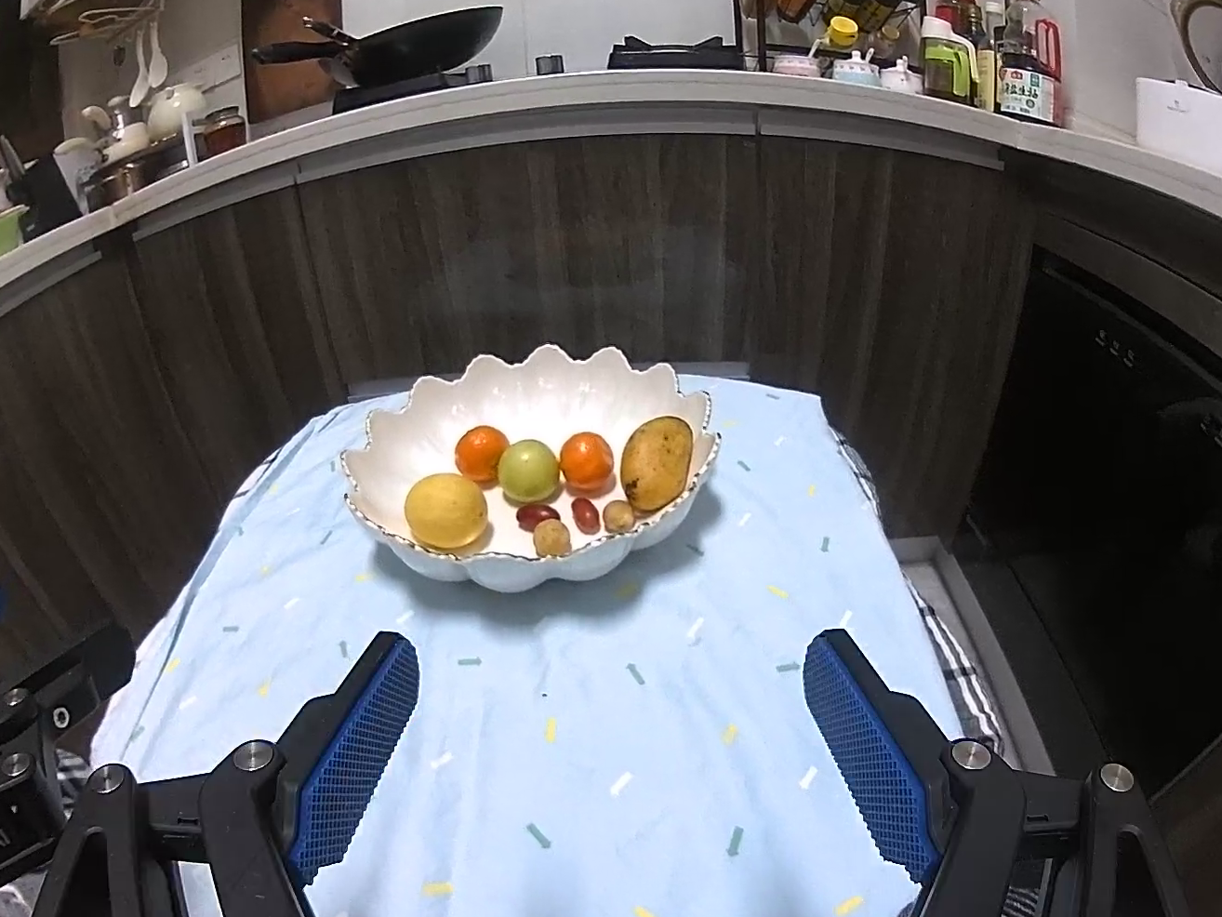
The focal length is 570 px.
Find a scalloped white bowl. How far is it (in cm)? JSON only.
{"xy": [552, 395], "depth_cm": 52.4}
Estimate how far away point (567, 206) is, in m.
0.63
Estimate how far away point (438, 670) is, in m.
0.32
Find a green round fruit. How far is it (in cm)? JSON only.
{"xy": [526, 466], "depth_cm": 42.4}
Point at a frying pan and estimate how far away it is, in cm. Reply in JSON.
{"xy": [439, 42], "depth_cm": 67.3}
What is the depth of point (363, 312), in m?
0.71
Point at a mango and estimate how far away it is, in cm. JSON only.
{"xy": [656, 458], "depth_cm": 40.1}
